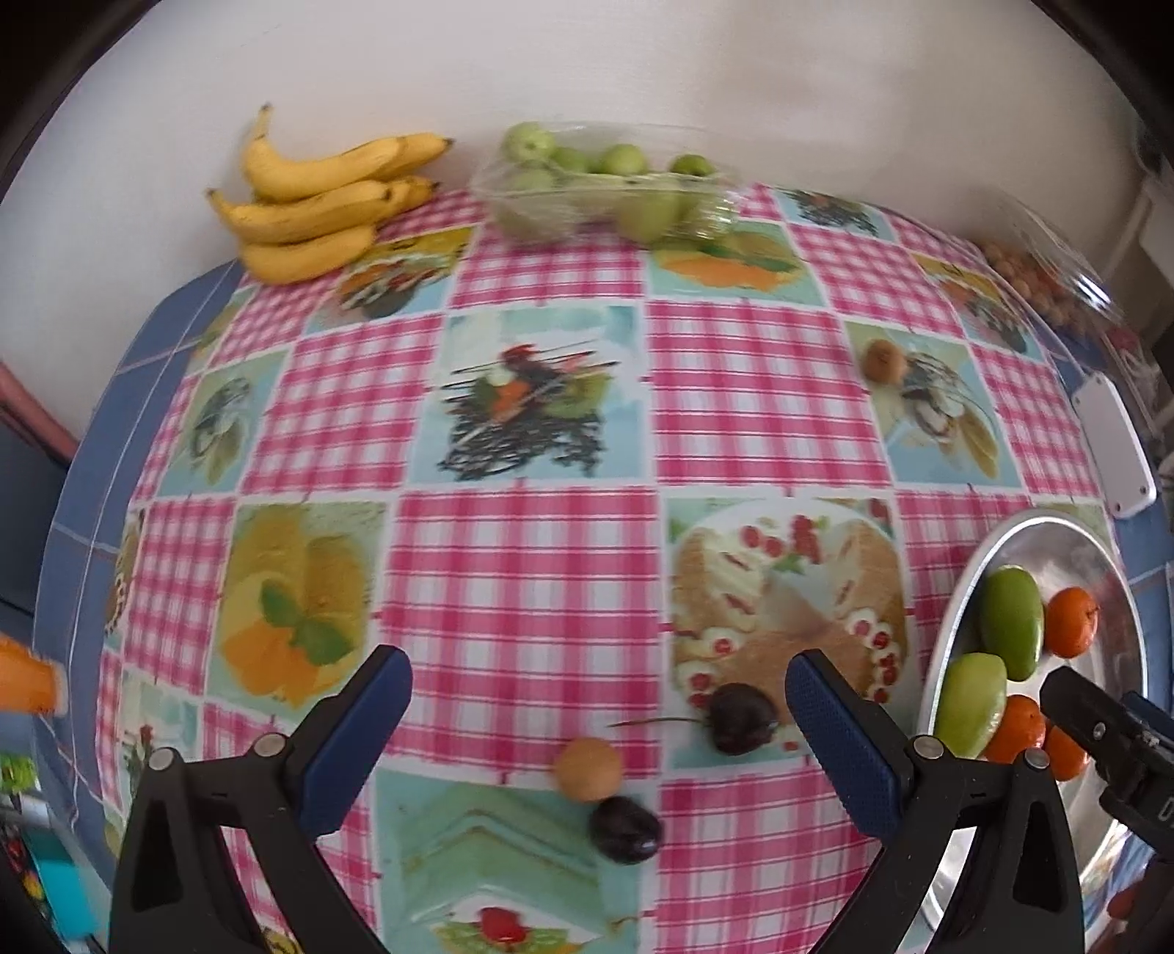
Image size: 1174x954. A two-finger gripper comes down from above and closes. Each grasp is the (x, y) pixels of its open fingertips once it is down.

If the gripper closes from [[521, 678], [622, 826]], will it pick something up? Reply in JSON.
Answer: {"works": false, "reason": "finger_hits_object"}

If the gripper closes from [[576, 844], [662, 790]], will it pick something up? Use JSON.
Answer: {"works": true}

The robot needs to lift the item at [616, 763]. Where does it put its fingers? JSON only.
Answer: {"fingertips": [[553, 825], [659, 769]]}

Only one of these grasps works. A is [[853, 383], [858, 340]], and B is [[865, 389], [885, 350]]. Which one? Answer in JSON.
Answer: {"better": "B", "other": "slips"}

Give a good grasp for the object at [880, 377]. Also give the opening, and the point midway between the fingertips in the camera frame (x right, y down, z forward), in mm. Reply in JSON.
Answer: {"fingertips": [[852, 344], [912, 387]], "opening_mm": 45, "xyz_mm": [170, -89, 216]}

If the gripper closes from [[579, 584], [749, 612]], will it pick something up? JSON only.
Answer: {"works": false, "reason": "misses"}

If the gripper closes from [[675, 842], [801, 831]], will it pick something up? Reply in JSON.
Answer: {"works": false, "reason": "misses"}

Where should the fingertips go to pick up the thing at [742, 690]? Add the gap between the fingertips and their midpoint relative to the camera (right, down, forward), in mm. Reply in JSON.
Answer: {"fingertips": [[720, 779], [751, 658]], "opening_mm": 50, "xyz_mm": [55, 78, 155]}

